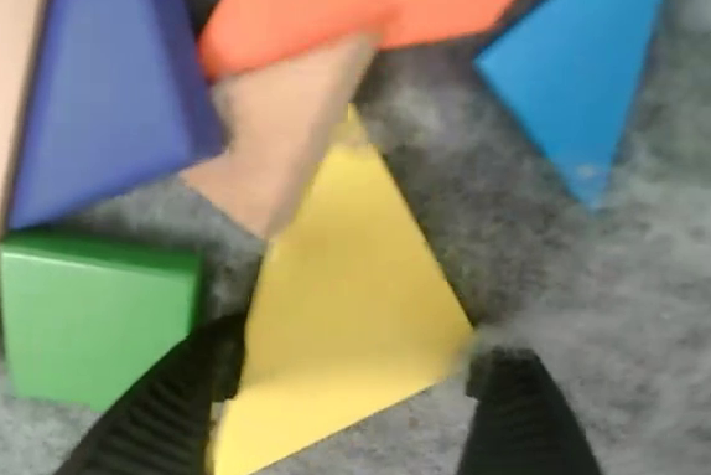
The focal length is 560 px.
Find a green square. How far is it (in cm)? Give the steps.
Pixel: (94, 318)
Edge pixels: (0, 306), (183, 338)
Size in the image = sqrt((183 - 0)^2 + (338 - 306)^2) = 186 px
Physical size ≈ 3.5 cm
Distance from the camera = focal length * physical size / size in the image = 560 * 3.5 / 186 = 10.5 cm
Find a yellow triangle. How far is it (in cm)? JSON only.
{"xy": [347, 304], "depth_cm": 10.8}
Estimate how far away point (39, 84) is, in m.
0.090
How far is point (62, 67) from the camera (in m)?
0.087
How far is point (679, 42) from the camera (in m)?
0.092
